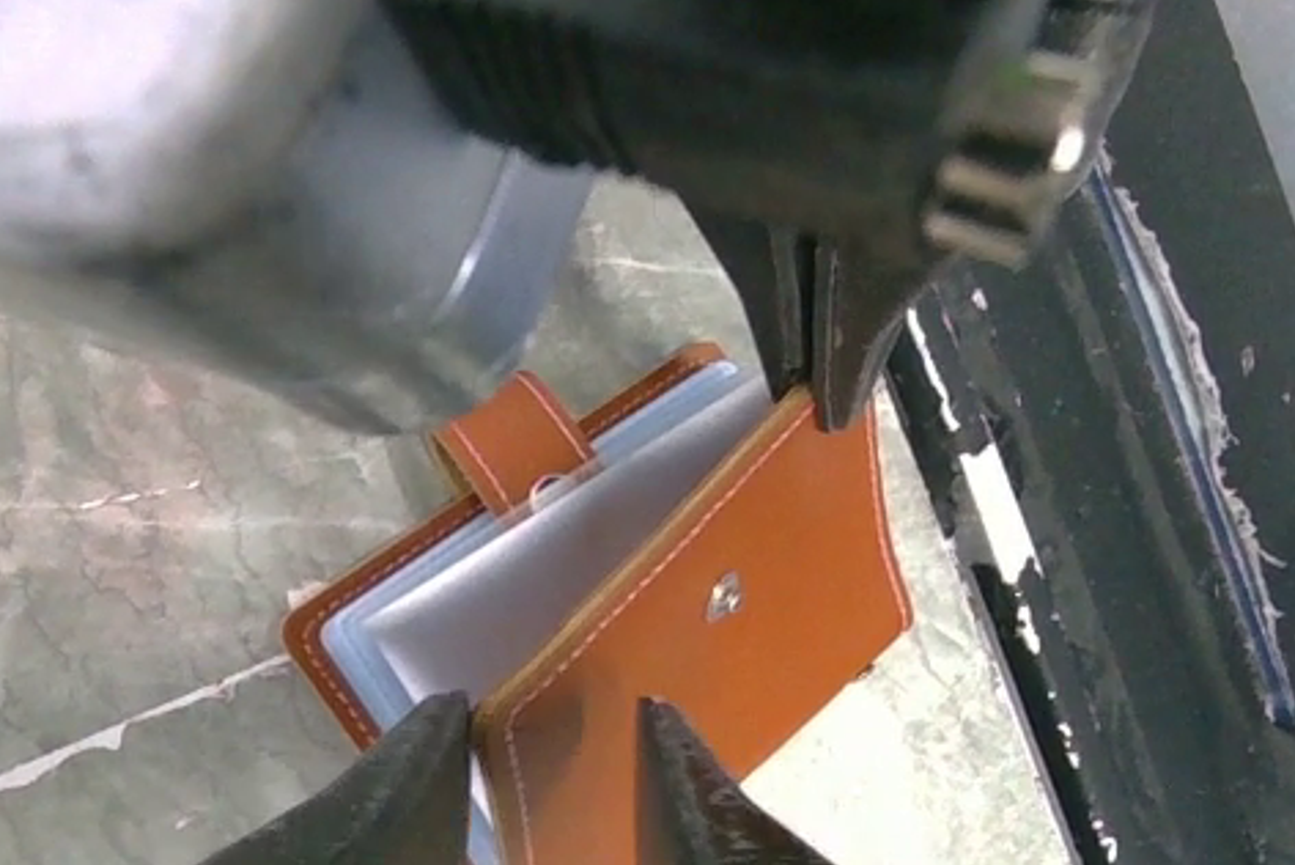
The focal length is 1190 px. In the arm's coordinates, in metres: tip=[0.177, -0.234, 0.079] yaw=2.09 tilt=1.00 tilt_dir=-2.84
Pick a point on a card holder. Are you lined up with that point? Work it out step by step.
Card holder: at (687, 583)
Spot straight below the gripper: (527, 710)
Gap right in the image ≈ 0.026 m
Gap up in the image ≈ 0.019 m
Image right, in the arm's axes = (cos(yaw), sin(yaw)) = (cos(2.09), sin(2.09)) = (-0.496, 0.868)
Image up, in the arm's axes = (-sin(yaw), cos(yaw)) = (-0.868, -0.496)
Move = gap right · image right + gap up · image up = 0.026 · (-0.496, 0.868) + 0.019 · (-0.868, -0.496) = (-0.029, 0.013) m
Target = tip + move = (0.177, -0.234) + (-0.029, 0.013) = (0.148, -0.221) m
Length of the move = √((-0.029)² + 0.013²) = 0.032 m
Lined up (within 0.02 m)? 0.032 ≥ 0.02, so no
